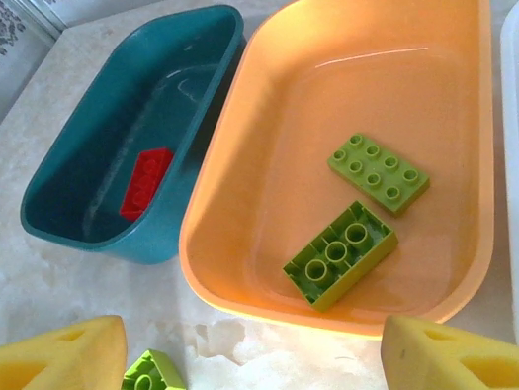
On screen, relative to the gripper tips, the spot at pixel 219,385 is lower.
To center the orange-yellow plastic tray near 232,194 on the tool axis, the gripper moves 1.3cm left and 5.0cm down.
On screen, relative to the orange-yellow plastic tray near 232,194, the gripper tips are lower.
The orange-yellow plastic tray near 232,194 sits 27.3cm from the camera.
